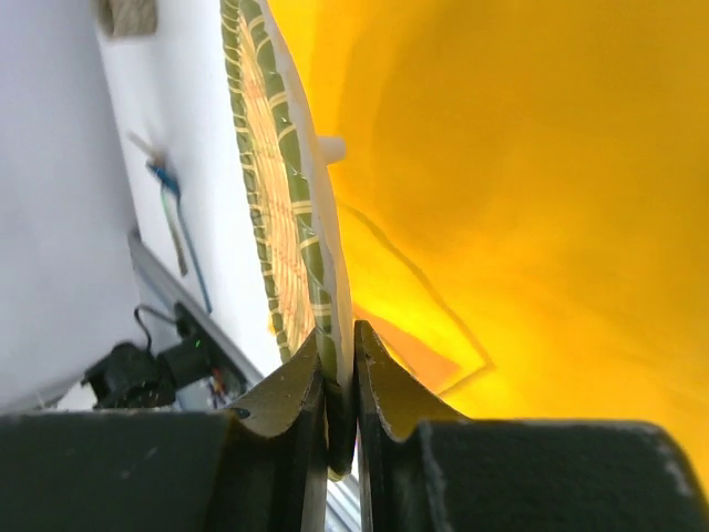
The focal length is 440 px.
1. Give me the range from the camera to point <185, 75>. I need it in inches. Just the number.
16.0
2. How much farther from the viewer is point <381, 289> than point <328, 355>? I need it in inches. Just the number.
7.4
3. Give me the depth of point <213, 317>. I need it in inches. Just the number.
23.2
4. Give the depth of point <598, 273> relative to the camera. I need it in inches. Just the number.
7.1
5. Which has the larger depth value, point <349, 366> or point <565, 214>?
point <565, 214>
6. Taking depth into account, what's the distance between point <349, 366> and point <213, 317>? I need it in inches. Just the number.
20.6
